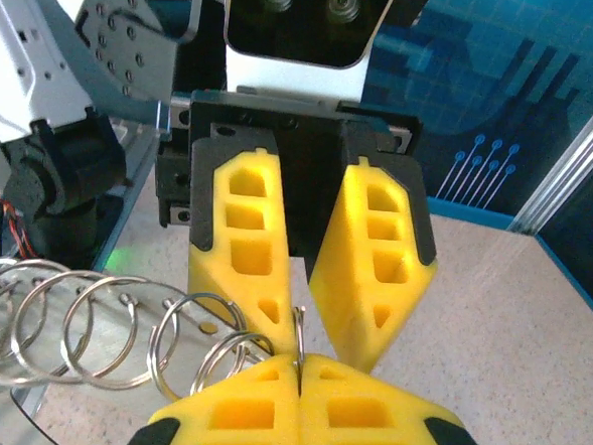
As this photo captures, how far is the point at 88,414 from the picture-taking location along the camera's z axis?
0.298 metres

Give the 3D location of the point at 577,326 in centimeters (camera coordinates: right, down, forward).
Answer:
(41.1, 15.3, 57.1)

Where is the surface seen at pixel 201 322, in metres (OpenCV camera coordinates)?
(-0.024, 0.025, 0.099)

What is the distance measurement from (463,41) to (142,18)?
55.8cm

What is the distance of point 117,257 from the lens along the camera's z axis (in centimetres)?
42.8

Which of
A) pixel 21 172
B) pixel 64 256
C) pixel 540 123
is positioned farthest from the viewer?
pixel 540 123

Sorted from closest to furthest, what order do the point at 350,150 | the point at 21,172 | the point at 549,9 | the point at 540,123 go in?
1. the point at 350,150
2. the point at 21,172
3. the point at 549,9
4. the point at 540,123

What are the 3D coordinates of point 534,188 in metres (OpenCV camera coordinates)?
(0.477, -0.068, 0.787)

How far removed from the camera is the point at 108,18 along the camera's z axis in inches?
8.44

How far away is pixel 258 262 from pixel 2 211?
397mm

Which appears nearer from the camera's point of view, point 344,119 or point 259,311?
point 259,311

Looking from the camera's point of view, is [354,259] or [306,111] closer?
[354,259]

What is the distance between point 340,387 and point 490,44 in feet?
2.271

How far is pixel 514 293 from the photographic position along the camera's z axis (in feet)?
1.940

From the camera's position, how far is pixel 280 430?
6.0cm

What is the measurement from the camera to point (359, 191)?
0.122 meters

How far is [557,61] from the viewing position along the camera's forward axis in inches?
25.07

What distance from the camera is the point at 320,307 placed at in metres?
0.143

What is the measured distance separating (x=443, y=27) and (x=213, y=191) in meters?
0.620

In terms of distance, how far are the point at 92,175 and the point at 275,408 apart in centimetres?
32.5

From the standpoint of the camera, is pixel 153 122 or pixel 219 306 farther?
pixel 153 122

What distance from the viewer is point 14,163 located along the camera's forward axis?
1.060 feet

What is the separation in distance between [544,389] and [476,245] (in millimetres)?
269
